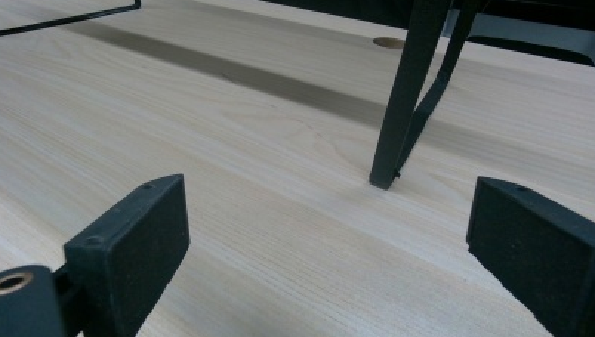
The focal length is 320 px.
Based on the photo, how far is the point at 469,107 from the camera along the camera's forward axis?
39.4 centimetres

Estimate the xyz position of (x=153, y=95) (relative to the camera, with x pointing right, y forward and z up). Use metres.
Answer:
(-0.163, 0.360, 0.083)

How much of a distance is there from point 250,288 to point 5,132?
276mm

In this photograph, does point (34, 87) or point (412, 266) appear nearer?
point (412, 266)

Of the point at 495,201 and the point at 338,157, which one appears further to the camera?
the point at 338,157

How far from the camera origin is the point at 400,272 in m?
0.204

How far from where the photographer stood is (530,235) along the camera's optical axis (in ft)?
0.244

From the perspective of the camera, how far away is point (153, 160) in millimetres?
267

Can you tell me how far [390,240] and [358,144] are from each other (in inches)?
4.49

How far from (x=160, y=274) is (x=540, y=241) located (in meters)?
0.089

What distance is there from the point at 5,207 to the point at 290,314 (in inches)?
8.33

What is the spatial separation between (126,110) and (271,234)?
0.220m

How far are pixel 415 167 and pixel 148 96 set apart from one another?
0.957 ft

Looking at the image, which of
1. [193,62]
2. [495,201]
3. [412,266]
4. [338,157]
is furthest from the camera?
[193,62]

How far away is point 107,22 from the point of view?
57.9 centimetres

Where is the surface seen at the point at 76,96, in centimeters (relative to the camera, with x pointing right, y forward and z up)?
(-24.0, 34.6, 7.8)

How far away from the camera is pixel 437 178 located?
282mm

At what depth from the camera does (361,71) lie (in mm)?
455

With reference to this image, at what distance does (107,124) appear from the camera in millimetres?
306

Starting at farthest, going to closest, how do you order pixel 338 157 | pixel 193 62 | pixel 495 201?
pixel 193 62, pixel 338 157, pixel 495 201

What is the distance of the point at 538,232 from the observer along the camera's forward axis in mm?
73

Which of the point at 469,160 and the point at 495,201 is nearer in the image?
the point at 495,201

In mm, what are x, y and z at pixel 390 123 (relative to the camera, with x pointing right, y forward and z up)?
(68, 235, 33)
